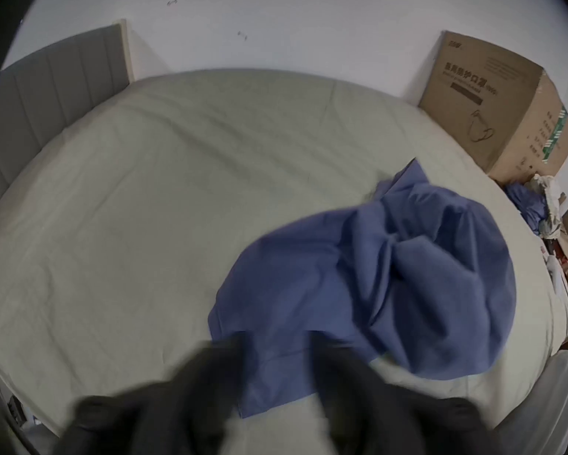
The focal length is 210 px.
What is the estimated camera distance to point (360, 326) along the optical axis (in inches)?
6.13

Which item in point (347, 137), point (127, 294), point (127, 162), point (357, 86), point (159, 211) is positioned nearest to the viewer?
point (127, 294)

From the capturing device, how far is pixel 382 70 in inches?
30.24

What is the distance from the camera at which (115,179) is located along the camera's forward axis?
23.5 cm

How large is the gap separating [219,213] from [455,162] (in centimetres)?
61.3

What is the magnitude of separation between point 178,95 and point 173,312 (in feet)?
1.948

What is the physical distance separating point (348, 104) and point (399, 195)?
0.443 metres

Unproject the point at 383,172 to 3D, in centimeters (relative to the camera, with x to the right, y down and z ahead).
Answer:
(16.2, -9.2, 31.2)

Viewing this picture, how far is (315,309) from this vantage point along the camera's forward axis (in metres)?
0.157

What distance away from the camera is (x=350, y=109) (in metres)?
0.497

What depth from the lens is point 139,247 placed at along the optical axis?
0.582 ft

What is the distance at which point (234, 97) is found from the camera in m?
0.460

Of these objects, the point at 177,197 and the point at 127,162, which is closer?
the point at 177,197

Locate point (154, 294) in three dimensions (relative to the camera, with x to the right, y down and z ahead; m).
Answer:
(-0.112, 0.056, 0.152)

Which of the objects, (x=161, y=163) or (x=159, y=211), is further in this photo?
(x=161, y=163)

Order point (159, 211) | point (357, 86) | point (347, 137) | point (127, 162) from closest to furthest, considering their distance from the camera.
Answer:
point (159, 211) < point (127, 162) < point (347, 137) < point (357, 86)

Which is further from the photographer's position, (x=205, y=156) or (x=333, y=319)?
(x=205, y=156)

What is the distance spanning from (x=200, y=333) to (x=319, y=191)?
0.204 metres

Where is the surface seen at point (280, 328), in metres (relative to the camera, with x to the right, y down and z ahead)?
(-0.002, 0.075, 0.143)

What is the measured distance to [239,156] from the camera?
285mm

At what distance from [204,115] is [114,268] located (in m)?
0.344

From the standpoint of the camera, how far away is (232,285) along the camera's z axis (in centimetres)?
15.9

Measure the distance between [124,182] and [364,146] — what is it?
0.402 metres
